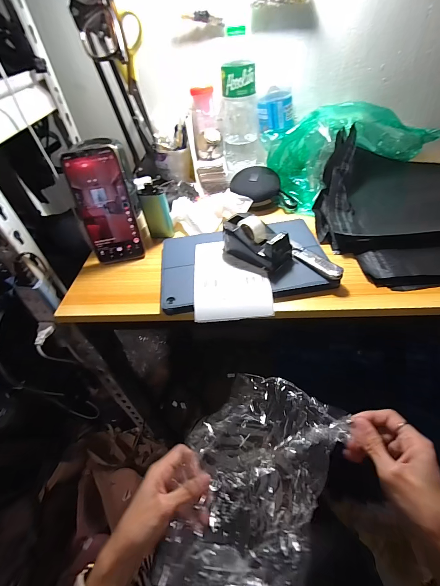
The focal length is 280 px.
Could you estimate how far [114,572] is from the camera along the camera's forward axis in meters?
0.274

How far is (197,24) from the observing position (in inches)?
17.60

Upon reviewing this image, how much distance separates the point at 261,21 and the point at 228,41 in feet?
0.188

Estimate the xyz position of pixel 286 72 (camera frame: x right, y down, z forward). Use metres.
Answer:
(0.116, -0.387, 0.489)

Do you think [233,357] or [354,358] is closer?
[354,358]

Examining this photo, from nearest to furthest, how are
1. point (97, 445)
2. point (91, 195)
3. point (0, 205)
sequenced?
point (0, 205) → point (91, 195) → point (97, 445)

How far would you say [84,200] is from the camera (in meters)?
0.406

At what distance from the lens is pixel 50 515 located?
0.666 m

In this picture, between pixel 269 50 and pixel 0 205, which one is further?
pixel 269 50

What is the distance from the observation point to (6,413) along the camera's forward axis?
717 mm

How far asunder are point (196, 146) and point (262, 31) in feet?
0.665

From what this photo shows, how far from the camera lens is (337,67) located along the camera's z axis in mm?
484

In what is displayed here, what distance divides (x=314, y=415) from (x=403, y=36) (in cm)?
60.0

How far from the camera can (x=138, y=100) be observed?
477mm

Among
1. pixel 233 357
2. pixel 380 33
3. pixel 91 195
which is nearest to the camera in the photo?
pixel 91 195

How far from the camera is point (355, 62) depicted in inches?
18.84

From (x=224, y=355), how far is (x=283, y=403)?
2.923 feet

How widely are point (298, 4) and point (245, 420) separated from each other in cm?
60.1

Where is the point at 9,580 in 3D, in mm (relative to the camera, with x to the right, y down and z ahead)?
(-431, 590, 571)

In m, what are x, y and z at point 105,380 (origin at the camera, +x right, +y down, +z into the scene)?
(-0.256, 0.196, 0.626)

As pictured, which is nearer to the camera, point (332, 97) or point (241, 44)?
point (241, 44)

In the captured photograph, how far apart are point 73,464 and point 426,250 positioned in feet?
2.994

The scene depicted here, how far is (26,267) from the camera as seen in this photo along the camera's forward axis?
15.30 inches
